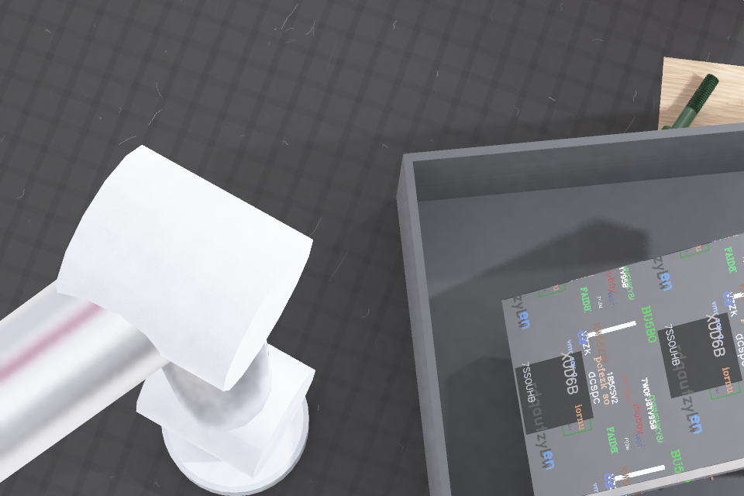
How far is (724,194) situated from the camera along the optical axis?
1.429 metres

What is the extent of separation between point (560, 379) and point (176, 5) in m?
0.453

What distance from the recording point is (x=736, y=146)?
1359 mm

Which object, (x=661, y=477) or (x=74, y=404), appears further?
(x=661, y=477)

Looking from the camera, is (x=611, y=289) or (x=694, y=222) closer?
(x=611, y=289)

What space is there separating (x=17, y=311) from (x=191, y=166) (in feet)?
1.885

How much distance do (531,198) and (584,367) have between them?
18.6 cm

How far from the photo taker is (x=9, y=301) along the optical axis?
4.575 ft

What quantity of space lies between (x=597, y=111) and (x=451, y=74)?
0.124 meters

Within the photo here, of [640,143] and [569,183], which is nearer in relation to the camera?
[640,143]

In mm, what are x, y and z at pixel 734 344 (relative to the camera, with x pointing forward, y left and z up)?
(1252, -258, -69)

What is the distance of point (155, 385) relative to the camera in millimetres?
1183

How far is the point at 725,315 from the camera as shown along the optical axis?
1.262 meters

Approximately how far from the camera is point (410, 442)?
1377 mm

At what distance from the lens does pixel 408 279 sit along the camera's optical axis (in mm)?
1372

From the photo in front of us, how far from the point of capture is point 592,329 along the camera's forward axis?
1299mm

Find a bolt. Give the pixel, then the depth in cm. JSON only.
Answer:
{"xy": [695, 103], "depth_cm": 143.2}

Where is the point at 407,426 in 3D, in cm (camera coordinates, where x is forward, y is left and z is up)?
(138.0, -2.8, -14.0)
